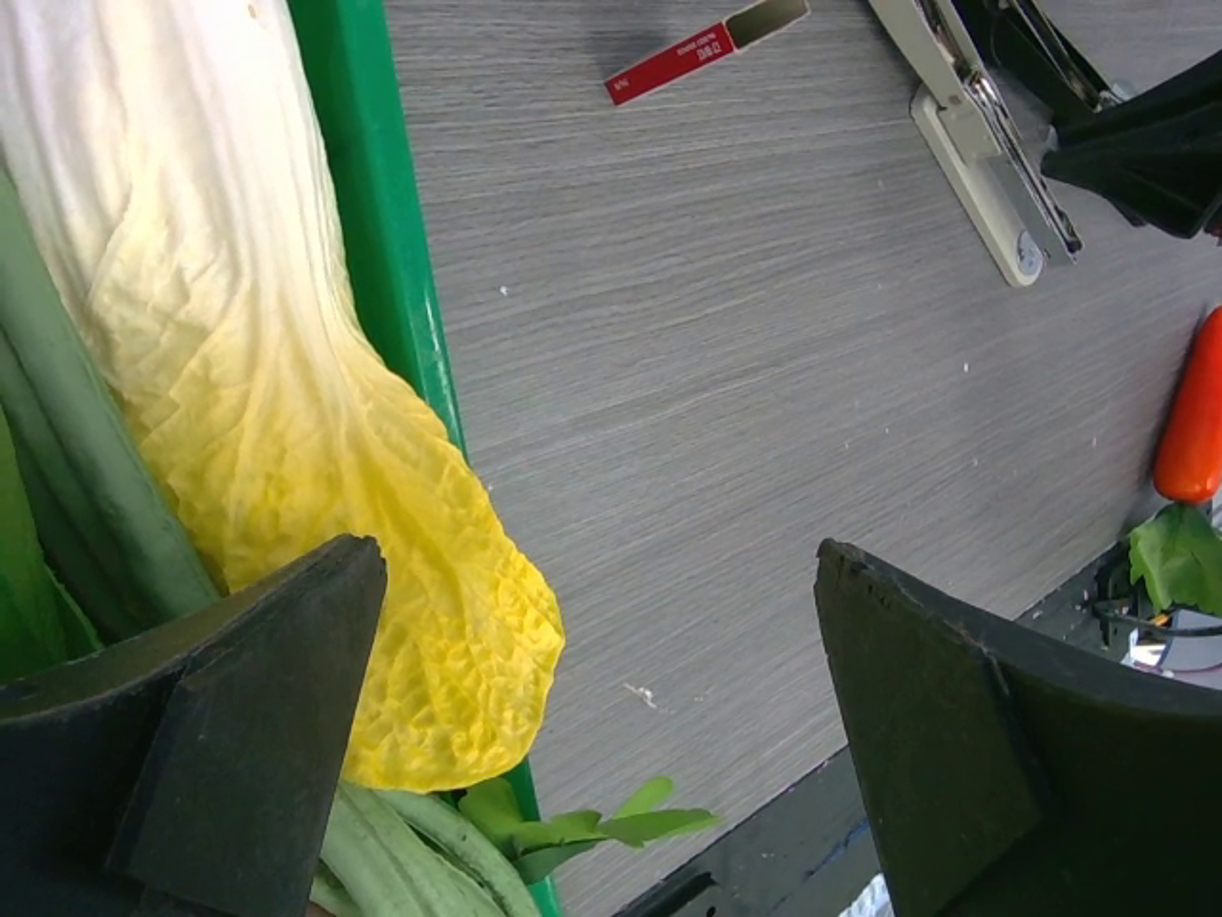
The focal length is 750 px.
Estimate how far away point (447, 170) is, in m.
0.260
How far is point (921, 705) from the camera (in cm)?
10.0
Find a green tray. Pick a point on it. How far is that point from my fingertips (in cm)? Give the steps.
Where the fingertips would meet: at (595, 554), depth ~ 14.9 cm
Green tray: at (340, 33), depth ~ 18.0 cm
Ahead = object depth - fingertip depth = 18.0 - 14.9 = 3.1 cm
Right of the fingertips ~ -6.3 cm
Down from the fingertips ~ -12.2 cm
Total distance = sqrt(ahead**2 + right**2 + down**2) = sqrt(3.1**2 + (-6.3)**2 + (-12.2)**2) = 14.1 cm
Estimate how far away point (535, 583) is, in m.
0.195
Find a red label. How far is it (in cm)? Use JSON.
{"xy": [707, 46], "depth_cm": 24.3}
